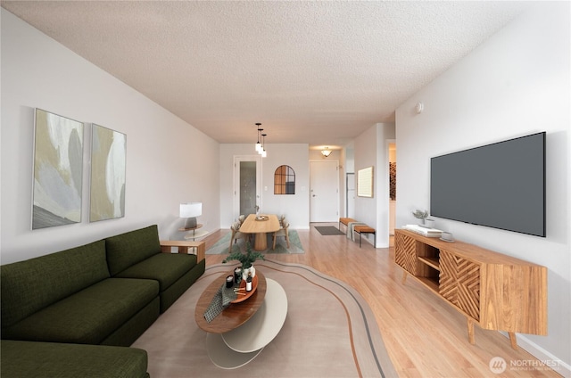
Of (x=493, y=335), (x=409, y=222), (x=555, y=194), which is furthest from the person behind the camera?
(x=409, y=222)

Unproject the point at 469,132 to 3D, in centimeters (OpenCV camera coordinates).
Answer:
(197, -60, 215)

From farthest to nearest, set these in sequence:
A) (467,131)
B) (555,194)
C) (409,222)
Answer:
(409,222)
(467,131)
(555,194)

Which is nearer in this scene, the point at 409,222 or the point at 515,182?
the point at 515,182

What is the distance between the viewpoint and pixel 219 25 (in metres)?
1.75

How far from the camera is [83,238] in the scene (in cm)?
216

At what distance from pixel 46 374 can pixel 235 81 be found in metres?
2.89

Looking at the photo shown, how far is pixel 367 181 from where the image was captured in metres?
4.79

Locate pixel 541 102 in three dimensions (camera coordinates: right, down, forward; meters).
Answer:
(1.97, -0.67, 1.55)

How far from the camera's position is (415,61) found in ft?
7.38

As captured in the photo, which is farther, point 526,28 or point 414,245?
point 414,245

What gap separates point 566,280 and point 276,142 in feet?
18.4

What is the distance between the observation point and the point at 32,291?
56.4 inches

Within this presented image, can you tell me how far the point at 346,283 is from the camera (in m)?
2.79

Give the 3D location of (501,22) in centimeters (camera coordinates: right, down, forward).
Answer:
(188, -144, 175)

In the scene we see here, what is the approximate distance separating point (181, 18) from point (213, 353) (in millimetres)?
2720

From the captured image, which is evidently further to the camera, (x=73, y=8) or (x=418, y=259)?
(x=418, y=259)

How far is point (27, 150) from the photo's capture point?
169cm

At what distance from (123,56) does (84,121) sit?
82cm

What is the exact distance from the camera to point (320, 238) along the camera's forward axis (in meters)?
5.20

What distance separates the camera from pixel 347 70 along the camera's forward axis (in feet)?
7.89

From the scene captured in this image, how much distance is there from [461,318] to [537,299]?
29.5 inches

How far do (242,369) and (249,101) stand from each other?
128 inches
